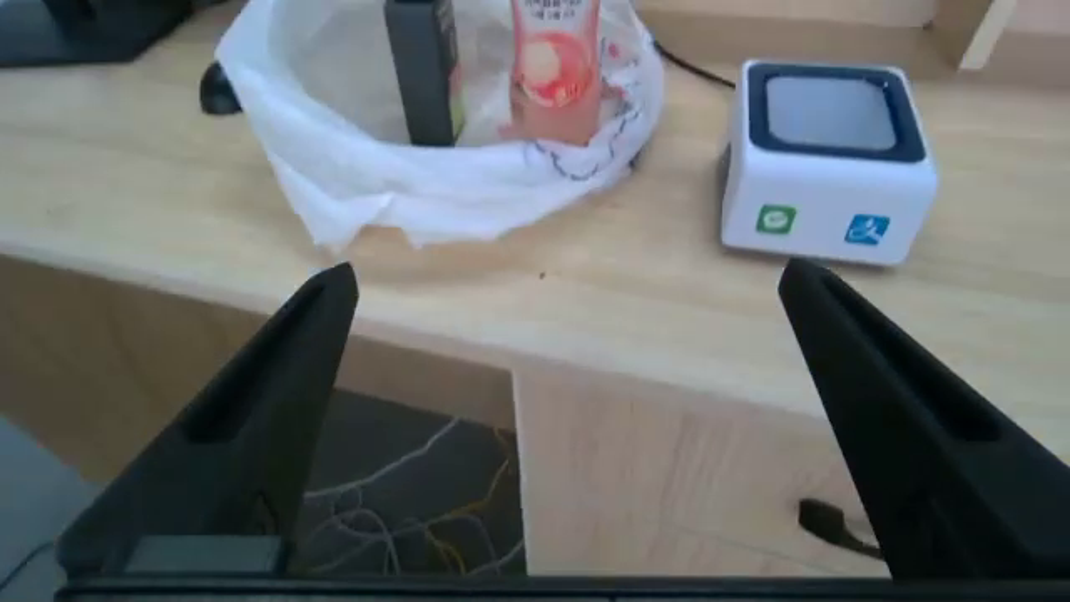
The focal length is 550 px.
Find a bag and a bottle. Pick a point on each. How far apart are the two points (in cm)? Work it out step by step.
Bag: at (306, 59), depth ~ 36.5 cm
Bottle: at (555, 91), depth ~ 36.3 cm
Offset in the image plane ~ 16.8 cm
Depth offset = 36.5 - 36.3 = 0.2 cm
Distance = sqrt(offset in the image plane**2 + depth offset**2) = sqrt(16.8**2 + 0.2**2) = 16.8 cm
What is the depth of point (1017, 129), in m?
0.399
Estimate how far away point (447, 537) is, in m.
1.144
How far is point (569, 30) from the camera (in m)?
0.337
